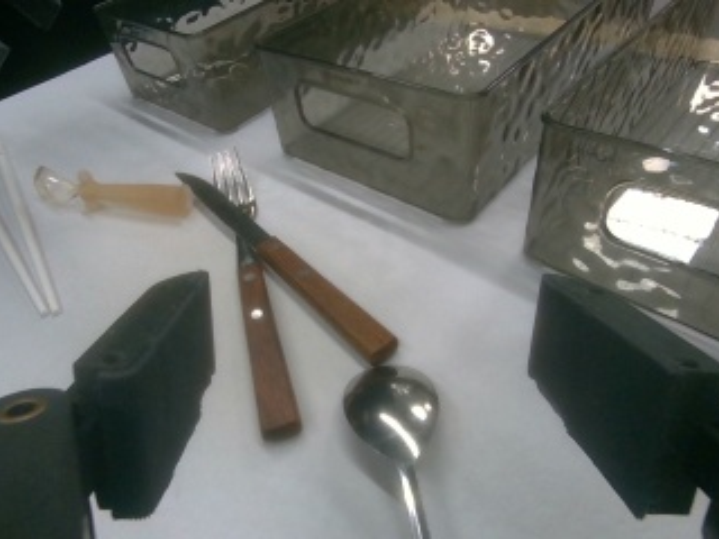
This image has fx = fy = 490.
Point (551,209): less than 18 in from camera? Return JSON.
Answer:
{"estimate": true}
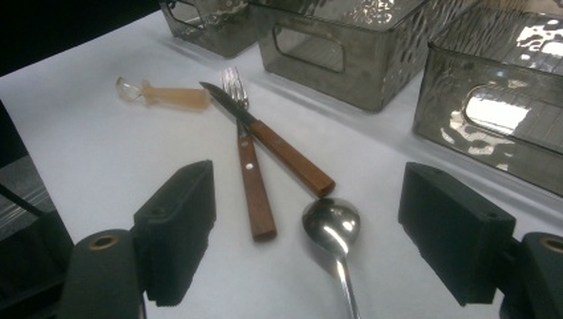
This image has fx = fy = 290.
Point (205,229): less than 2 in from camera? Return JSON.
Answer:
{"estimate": false}
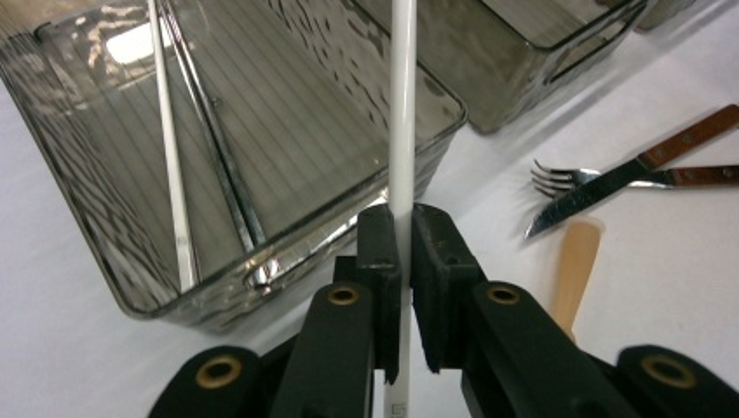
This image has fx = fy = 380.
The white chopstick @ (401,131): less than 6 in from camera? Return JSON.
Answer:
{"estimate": true}
